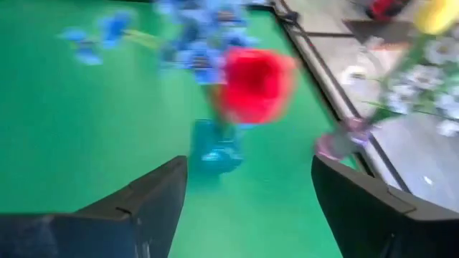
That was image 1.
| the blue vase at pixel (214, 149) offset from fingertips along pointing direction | 19.9 centimetres |
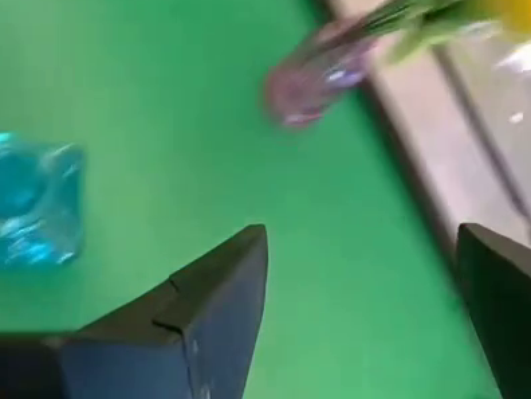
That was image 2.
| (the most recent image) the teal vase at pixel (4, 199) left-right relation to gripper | left |
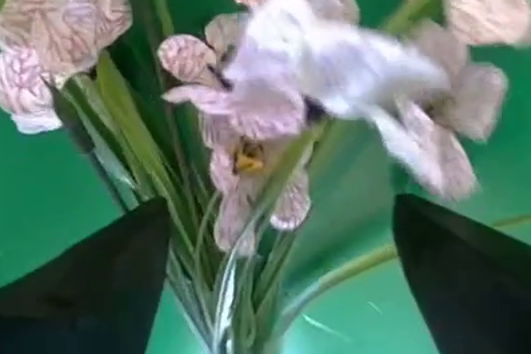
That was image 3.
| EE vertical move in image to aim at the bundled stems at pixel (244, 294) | down |
